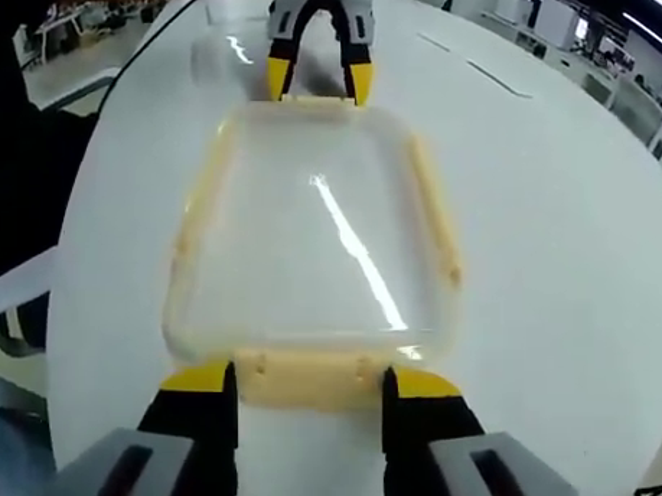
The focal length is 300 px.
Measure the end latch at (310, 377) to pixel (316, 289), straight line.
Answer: Roughly 5 centimetres
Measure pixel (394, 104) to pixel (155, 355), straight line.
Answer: Roughly 29 centimetres
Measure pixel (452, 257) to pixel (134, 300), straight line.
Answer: Roughly 18 centimetres
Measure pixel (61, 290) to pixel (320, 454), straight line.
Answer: Roughly 17 centimetres
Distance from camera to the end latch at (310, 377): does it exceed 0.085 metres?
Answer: Yes
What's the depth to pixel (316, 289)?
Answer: Roughly 15 centimetres
